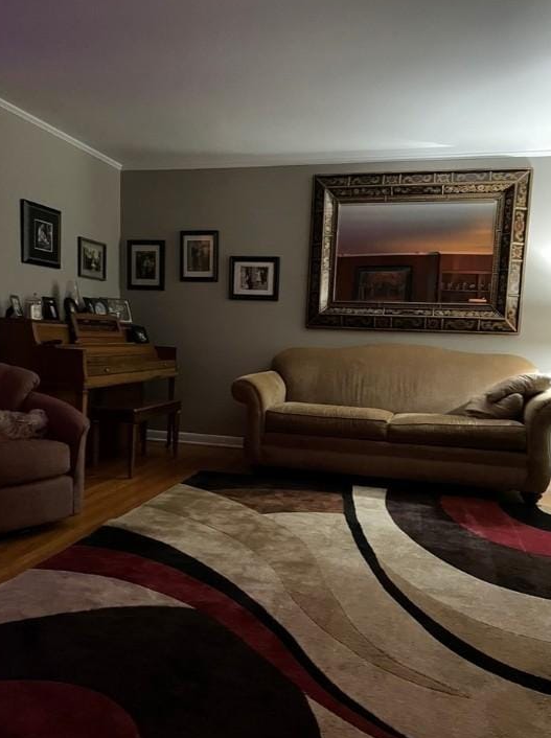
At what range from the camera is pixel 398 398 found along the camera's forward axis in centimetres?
433

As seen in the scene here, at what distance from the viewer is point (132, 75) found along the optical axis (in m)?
3.21

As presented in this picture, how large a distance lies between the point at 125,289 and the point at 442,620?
4064 millimetres

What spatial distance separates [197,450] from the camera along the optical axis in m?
4.80

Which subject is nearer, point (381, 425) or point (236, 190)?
point (381, 425)

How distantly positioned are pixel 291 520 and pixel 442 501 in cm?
107

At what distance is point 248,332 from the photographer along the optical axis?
16.2 ft

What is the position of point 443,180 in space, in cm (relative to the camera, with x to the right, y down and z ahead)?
(132, -148, 443)

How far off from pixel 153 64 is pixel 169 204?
6.56ft

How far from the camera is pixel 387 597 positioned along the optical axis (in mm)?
2181

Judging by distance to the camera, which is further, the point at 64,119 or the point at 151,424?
the point at 151,424

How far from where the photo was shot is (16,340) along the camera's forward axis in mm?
3578

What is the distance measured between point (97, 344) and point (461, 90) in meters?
2.88

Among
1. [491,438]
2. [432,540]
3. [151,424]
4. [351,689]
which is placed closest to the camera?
[351,689]

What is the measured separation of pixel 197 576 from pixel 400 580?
847 millimetres

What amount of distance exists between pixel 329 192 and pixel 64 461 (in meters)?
3.06

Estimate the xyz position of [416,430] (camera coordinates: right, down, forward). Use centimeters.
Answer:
(91, 40, 364)

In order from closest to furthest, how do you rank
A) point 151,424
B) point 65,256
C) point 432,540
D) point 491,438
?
1. point 432,540
2. point 491,438
3. point 65,256
4. point 151,424

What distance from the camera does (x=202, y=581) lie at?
224 cm

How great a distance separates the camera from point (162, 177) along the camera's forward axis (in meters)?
5.02

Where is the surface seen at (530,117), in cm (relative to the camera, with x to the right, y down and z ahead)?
(163, -161, 361)

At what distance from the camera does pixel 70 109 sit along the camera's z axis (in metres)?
3.77

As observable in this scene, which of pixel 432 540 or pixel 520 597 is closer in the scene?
pixel 520 597
